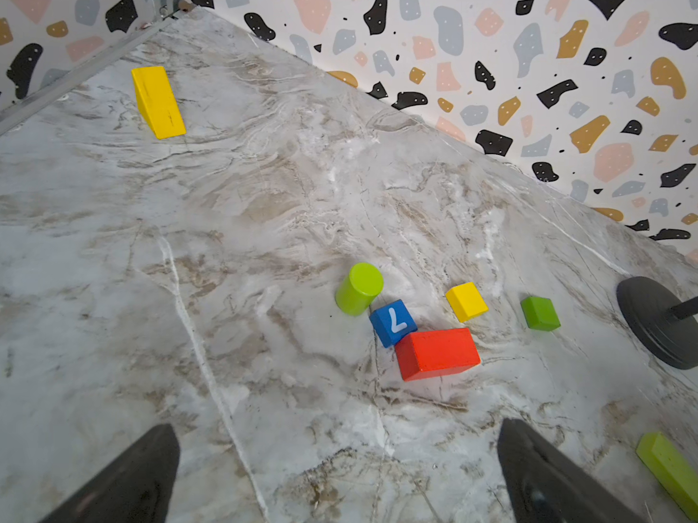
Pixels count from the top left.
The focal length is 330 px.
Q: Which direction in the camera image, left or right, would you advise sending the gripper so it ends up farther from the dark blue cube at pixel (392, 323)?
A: Left
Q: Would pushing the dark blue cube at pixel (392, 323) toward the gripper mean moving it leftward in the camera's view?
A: Yes
